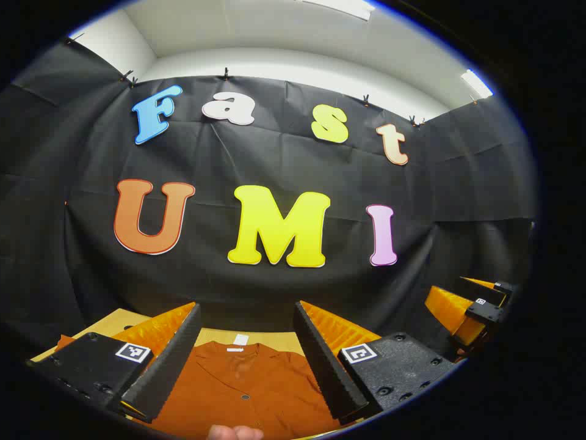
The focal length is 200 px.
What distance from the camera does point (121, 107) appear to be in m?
0.483

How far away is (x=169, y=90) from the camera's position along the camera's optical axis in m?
0.571

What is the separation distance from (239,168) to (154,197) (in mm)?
325

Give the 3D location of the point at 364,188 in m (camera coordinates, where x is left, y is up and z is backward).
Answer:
(-0.297, 0.144, -0.760)

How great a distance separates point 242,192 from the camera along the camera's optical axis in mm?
628

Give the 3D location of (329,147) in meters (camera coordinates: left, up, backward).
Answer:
(-0.161, 0.329, -0.738)

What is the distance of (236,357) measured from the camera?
443 millimetres

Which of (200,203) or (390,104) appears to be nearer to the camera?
(200,203)

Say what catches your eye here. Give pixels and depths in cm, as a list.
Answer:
- black cloth wall (255, 164): 65.0 cm

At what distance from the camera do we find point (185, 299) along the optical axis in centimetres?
54.6

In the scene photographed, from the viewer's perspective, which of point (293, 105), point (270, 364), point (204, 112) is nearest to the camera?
point (270, 364)

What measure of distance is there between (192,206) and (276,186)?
295 mm

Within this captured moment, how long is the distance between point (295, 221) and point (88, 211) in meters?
0.795

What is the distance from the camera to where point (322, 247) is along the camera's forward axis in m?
0.685

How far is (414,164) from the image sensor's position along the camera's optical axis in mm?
836

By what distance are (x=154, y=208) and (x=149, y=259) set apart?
0.204 metres

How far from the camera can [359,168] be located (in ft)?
2.509

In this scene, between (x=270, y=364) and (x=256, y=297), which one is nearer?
(x=270, y=364)
